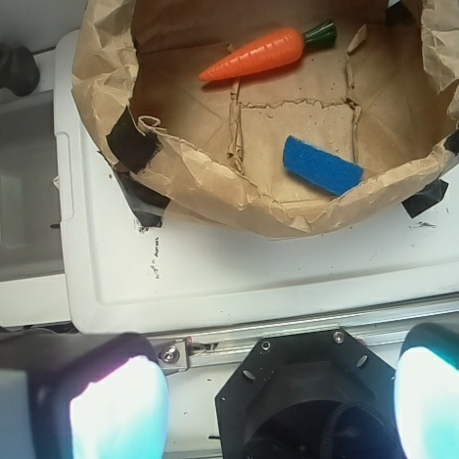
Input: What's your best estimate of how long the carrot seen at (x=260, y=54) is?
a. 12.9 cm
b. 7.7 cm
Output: a
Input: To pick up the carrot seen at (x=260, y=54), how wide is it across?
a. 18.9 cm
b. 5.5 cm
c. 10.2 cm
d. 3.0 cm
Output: d
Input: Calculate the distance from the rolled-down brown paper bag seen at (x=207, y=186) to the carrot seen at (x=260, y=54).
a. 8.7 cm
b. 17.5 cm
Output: b
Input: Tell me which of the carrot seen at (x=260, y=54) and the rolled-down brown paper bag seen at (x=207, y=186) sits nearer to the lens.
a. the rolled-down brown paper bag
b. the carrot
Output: a
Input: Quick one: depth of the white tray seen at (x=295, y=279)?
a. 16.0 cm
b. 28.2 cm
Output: b
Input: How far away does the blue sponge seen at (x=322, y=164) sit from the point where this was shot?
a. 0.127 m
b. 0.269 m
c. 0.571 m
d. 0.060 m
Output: b
